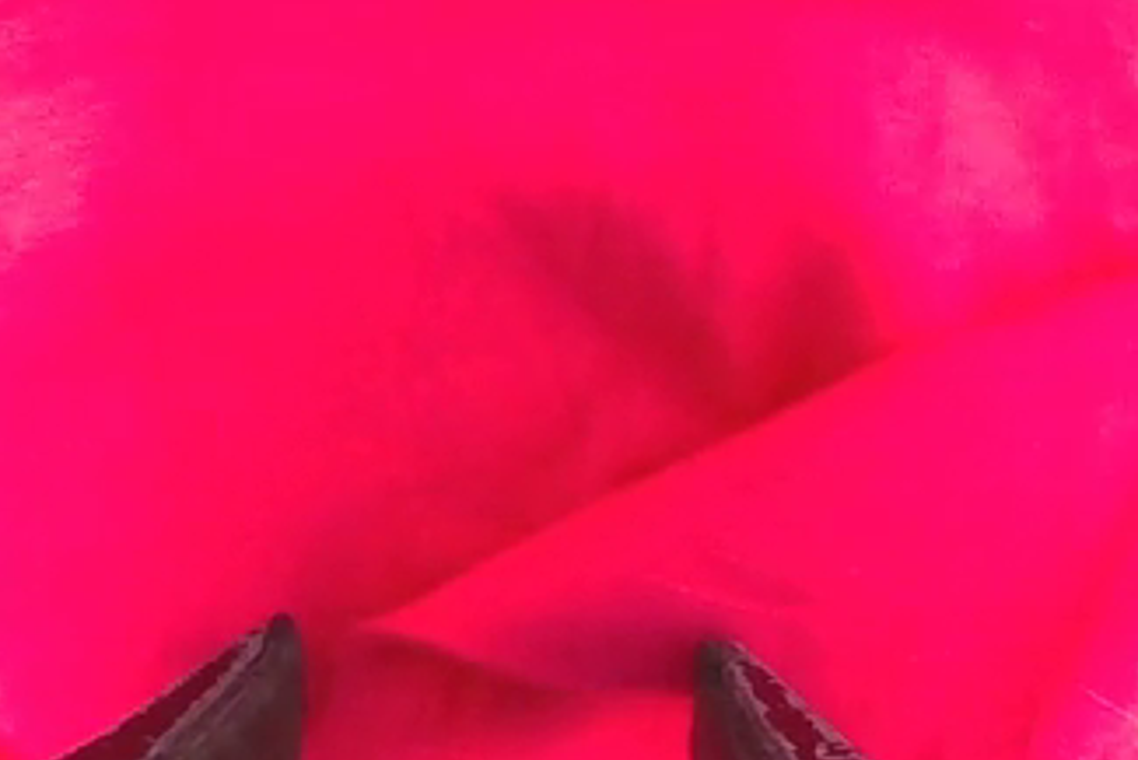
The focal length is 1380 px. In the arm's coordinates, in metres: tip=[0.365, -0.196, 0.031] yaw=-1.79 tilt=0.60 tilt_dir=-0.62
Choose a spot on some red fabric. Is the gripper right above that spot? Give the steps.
Red fabric: at (961, 187)
Spot straight below the gripper: (480, 639)
Error right in the image ≈ 0.056 m
Error up in the image ≈ 0.049 m
Image right, in the arm's axes = (cos(yaw), sin(yaw)) = (cos(-1.79), sin(-1.79)) = (-0.217, -0.976)
Image up, in the arm's axes = (-sin(yaw), cos(yaw)) = (0.976, -0.217)
Move = error right * image right + error up * image up = 0.056 * (-0.217, -0.976) + 0.049 * (0.976, -0.217) = (0.036, -0.065) m
New position = tip + move = (0.365, -0.196) + (0.036, -0.065) = (0.401, -0.261) m
Distance to move = sqrt(0.036^2 + (-0.065)^2) = 0.074 m
Lined up (within 0.02 m)? 0.074 >= 0.02, so no
